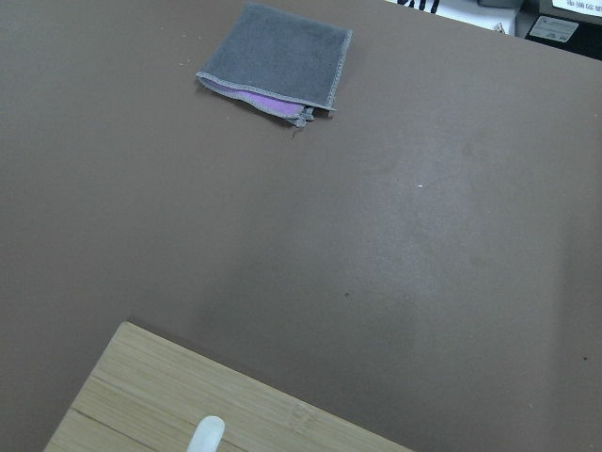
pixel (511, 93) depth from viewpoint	44.1 centimetres.
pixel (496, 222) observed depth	37.6 centimetres.
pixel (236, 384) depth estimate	29.6 centimetres.
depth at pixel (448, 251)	36.3 centimetres.
